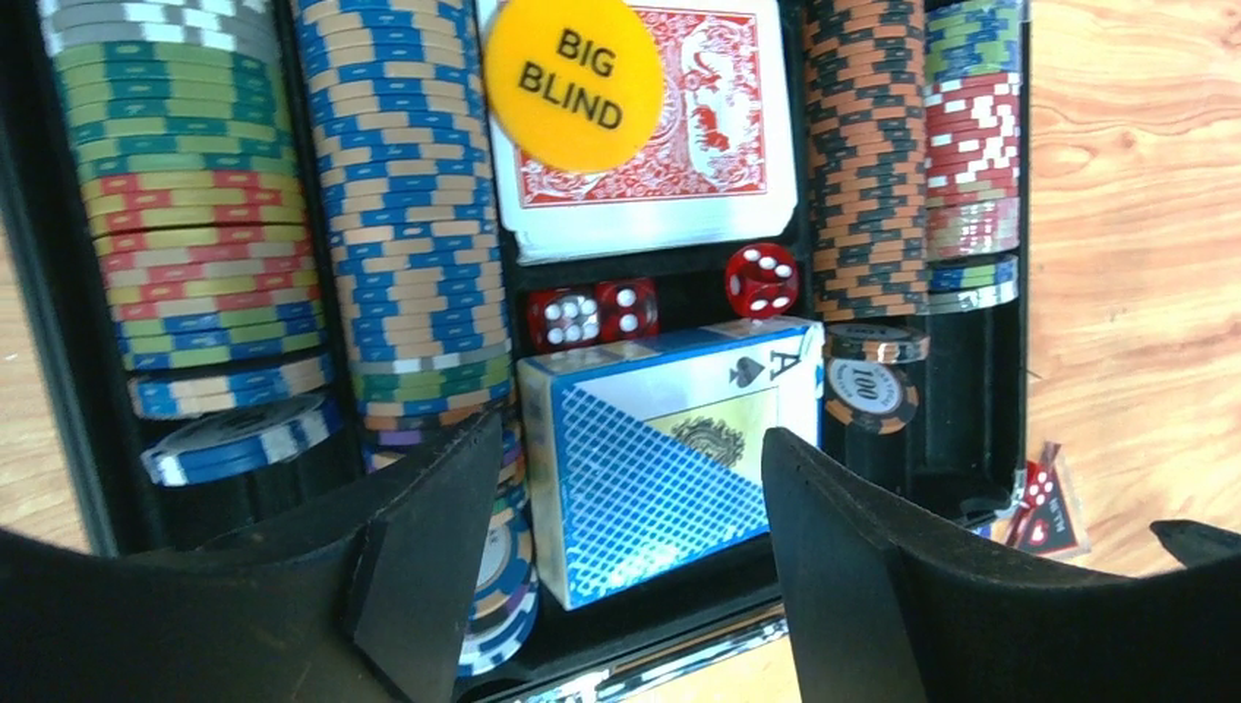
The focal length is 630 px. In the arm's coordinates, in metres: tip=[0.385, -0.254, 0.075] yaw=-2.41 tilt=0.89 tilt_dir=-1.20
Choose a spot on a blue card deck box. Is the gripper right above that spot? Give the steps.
Blue card deck box: pixel (666, 440)
Where the gripper would land: (606, 426)
Offset right in the image ≈ 0.019 m
Offset up in the image ≈ -0.005 m
Image right, in the arm's axes = (cos(yaw), sin(yaw)) = (cos(-2.41), sin(-2.41)) = (-0.744, -0.668)
Image up, in the arm's axes = (-sin(yaw), cos(yaw)) = (0.668, -0.744)
Move = offset right × image right + offset up × image up = 0.019 × (-0.744, -0.668) + (-0.005) × (0.668, -0.744) = (-0.017, -0.009) m
Goal = tip + move = (0.385, -0.254) + (-0.017, -0.009) = (0.368, -0.263) m
Distance to move = √((-0.017)² + (-0.009)²) = 0.019 m
Lined up (within 0.02 m)? 0.019 < 0.02, so yes
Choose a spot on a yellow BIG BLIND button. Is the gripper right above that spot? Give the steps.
Yellow BIG BLIND button: pixel (572, 82)
Where the gripper would land: (606, 426)
Offset right in the image ≈ -0.008 m
Offset up in the image ≈ 0.088 m
Image right, in the arm's axes = (cos(yaw), sin(yaw)) = (cos(-2.41), sin(-2.41)) = (-0.744, -0.668)
Image up, in the arm's axes = (-sin(yaw), cos(yaw)) = (0.668, -0.744)
Move = offset right × image right + offset up × image up = -0.008 × (-0.744, -0.668) + 0.088 × (0.668, -0.744) = (0.065, -0.060) m
Goal = tip + move = (0.385, -0.254) + (0.065, -0.060) = (0.450, -0.314) m
Distance to move = √(0.065² + (-0.060)²) = 0.088 m
Lined up (within 0.02 m)? 0.088 ≥ 0.02, so no
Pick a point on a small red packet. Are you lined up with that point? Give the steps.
Small red packet: pixel (1047, 506)
Where the gripper would land: (606, 426)
Offset right in the image ≈ 0.258 m
Offset up in the image ≈ -0.061 m
Image right, in the arm's axes = (cos(yaw), sin(yaw)) = (cos(-2.41), sin(-2.41)) = (-0.744, -0.668)
Image up, in the arm's axes = (-sin(yaw), cos(yaw)) = (0.668, -0.744)
Move = offset right × image right + offset up × image up = 0.258 × (-0.744, -0.668) + (-0.061) × (0.668, -0.744) = (-0.233, -0.127) m
Goal = tip + move = (0.385, -0.254) + (-0.233, -0.127) = (0.152, -0.381) m
Distance to move = √((-0.233)² + (-0.127)²) = 0.265 m
Lined up (within 0.02 m)? 0.265 ≥ 0.02, so no
